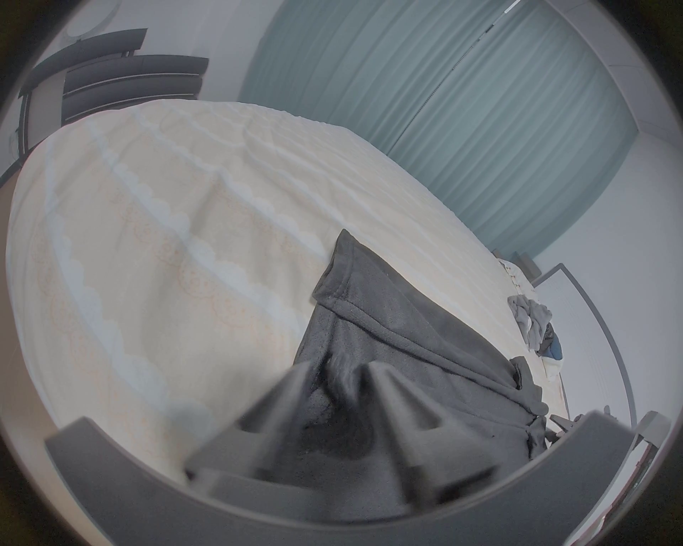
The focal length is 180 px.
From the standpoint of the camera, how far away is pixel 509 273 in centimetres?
112.7

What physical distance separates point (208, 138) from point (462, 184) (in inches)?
61.42

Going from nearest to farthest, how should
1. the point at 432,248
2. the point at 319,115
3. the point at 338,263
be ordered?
the point at 338,263
the point at 432,248
the point at 319,115

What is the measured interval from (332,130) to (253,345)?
894 millimetres

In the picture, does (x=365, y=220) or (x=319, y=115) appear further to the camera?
(x=319, y=115)

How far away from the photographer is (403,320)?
5.81 inches

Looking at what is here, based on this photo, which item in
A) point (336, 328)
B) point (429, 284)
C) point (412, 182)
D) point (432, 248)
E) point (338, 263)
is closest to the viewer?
point (336, 328)

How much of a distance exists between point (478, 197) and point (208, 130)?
1665 millimetres

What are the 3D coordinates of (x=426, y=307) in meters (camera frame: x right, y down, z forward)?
(0.096, 0.038, 0.195)

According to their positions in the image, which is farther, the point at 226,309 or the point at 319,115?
the point at 319,115

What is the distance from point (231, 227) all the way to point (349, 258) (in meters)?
0.103

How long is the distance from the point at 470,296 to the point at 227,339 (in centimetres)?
40.4

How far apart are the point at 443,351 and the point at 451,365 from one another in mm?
20

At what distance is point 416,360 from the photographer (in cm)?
14.4

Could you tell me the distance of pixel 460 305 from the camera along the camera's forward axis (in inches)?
10.67

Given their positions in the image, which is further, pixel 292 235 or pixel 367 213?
pixel 367 213

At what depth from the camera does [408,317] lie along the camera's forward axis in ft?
0.501

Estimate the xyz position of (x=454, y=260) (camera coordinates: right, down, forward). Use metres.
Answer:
(0.267, -0.031, 0.394)

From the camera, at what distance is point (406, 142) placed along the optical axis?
1.141 meters

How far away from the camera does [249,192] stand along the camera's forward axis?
164 mm

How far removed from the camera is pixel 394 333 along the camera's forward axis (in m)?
0.138

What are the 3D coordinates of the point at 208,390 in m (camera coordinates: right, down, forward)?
(-0.063, 0.056, 0.068)

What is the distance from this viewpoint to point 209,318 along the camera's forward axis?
8.8 centimetres
